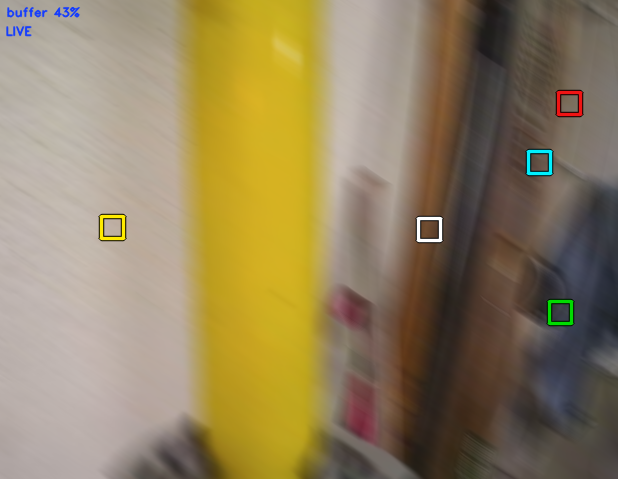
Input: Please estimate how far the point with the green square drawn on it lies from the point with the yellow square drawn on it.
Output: Approximately 107.5 cm.
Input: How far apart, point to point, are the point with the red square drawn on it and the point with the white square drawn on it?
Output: Approximately 258.5 cm.
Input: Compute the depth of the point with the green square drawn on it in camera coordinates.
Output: Approximately 104.5 cm.
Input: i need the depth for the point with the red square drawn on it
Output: Approximately 254.7 cm.
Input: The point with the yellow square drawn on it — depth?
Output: Approximately 24.1 cm.
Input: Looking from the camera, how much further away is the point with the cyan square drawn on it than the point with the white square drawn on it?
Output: Approximately 23.8 cm.
